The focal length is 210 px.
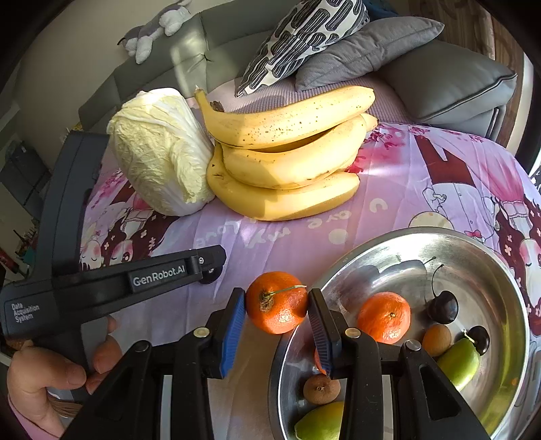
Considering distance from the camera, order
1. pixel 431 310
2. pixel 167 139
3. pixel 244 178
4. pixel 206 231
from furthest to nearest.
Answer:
pixel 206 231 > pixel 244 178 > pixel 167 139 > pixel 431 310

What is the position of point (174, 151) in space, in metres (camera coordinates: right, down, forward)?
(-0.091, -0.079, 0.160)

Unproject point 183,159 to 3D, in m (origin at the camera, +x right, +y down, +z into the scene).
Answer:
(-0.083, -0.072, 0.166)

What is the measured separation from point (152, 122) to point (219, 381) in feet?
0.775

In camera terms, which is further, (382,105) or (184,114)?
(382,105)

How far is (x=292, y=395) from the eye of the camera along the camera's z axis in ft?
0.388

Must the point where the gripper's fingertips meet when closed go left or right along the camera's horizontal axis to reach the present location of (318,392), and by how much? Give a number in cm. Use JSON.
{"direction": "right", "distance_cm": 2.9}

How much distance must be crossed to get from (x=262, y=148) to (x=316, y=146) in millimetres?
53

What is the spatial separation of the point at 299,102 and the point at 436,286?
0.211 metres

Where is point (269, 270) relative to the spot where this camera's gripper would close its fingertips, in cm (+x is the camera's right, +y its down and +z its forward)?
(-0.5, -0.7, 6.6)

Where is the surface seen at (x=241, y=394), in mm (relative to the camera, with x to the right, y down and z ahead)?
(-28, 132, 138)

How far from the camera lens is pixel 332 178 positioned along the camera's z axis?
8.15 inches

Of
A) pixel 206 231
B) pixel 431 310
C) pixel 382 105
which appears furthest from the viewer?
pixel 382 105

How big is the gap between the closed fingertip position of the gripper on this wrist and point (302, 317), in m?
0.025

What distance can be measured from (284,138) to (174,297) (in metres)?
0.201

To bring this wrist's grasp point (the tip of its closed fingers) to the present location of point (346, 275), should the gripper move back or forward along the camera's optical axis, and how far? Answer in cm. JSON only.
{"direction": "forward", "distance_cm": 2.0}

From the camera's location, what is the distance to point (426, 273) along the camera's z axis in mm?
148

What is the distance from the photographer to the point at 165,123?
14.6 cm

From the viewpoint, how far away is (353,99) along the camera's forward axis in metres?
0.157

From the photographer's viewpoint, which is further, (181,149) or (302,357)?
(181,149)

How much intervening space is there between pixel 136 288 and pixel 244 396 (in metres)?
0.132

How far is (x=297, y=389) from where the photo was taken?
0.404 feet

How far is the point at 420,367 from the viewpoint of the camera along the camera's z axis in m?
0.052

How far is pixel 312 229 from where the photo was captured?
20.7 cm

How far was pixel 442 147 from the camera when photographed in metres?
0.219

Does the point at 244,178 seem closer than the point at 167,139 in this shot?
No

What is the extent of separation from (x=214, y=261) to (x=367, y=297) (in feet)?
0.440
